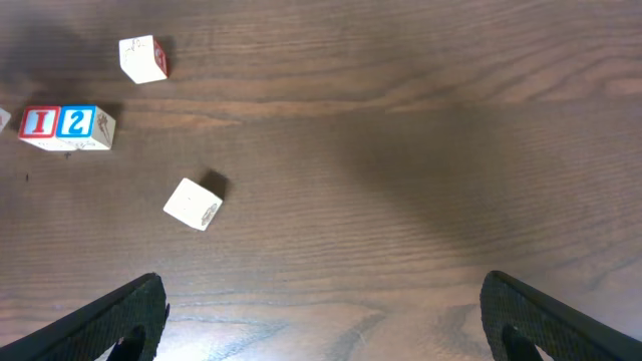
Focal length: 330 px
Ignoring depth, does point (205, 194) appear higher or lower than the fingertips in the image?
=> Higher
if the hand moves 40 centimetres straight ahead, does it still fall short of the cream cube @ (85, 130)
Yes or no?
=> No
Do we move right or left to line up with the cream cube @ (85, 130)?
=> Left
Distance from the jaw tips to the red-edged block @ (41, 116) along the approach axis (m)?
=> 0.196 metres
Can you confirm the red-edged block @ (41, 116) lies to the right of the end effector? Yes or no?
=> No
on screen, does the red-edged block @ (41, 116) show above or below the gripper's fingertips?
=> Above
